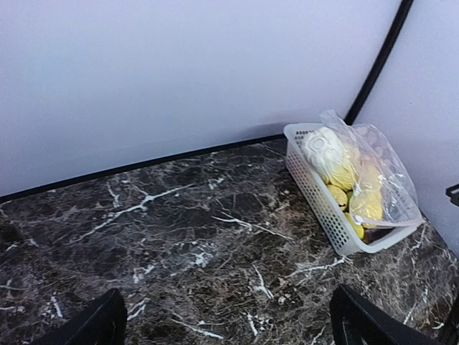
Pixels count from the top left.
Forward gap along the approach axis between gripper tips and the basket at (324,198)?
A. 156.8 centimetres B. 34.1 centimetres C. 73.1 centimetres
B

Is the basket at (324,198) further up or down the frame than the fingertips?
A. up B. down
A

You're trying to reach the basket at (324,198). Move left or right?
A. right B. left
A

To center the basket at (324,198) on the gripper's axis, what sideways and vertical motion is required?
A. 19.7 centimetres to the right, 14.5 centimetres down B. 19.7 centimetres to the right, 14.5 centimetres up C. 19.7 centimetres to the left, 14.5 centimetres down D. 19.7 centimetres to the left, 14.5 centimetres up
A

